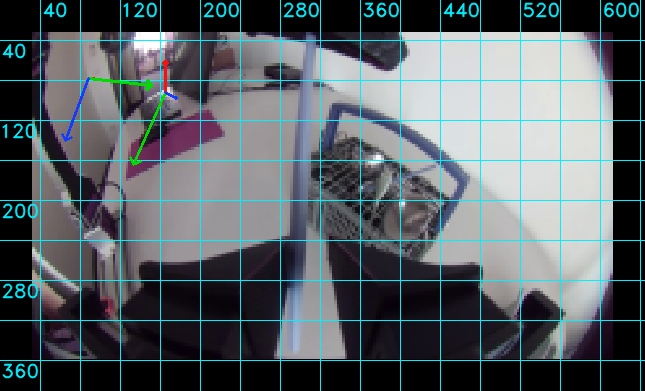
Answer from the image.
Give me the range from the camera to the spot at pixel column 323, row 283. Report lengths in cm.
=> 29.9 centimetres.
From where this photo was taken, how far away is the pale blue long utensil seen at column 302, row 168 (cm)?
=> 10.1 centimetres.
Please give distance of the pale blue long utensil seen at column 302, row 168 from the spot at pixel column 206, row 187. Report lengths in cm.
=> 39.8 centimetres.
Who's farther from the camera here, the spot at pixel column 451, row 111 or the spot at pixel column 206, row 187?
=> The spot at pixel column 451, row 111.
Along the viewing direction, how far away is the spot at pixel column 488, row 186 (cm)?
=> 48.6 centimetres.
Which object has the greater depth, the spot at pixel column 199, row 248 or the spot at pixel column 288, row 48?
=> The spot at pixel column 288, row 48.
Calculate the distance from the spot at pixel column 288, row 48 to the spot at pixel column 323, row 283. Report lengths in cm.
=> 119.1 centimetres.
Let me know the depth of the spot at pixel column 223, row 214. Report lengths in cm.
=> 37.7 centimetres.
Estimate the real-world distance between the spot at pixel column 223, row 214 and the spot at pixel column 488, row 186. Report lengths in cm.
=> 74.6 centimetres.
